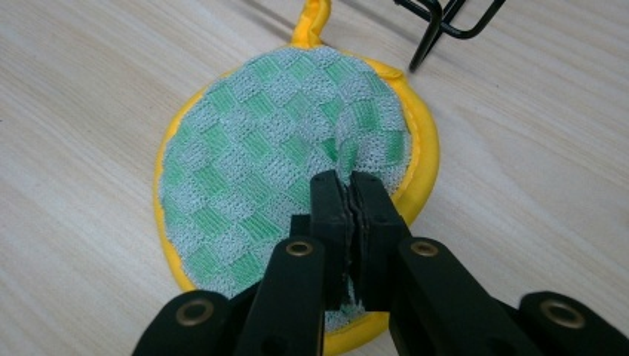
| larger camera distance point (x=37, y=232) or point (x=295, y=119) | point (x=37, y=232) |
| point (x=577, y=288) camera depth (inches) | 5 |
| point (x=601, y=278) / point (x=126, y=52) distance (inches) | 10 |
